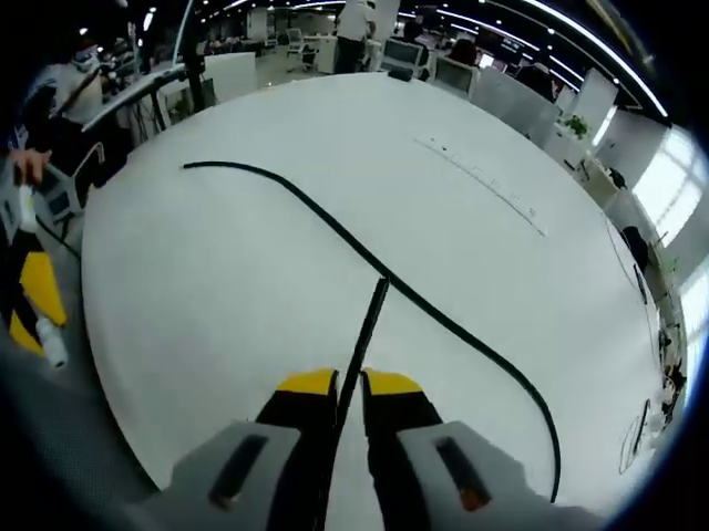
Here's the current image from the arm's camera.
the spot at pixel (370,108) observed depth (m) ... 0.430
range to the spot at pixel (196,349) (m) ... 0.155
the spot at pixel (222,366) observed depth (m) ... 0.152
depth to the spot at pixel (382,231) (m) ... 0.241
the spot at pixel (173,305) z-depth (m) ... 0.169
the spot at pixel (255,141) distance from lens (m) ... 0.313
the spot at pixel (218,326) depth from viewpoint (m) ... 0.168
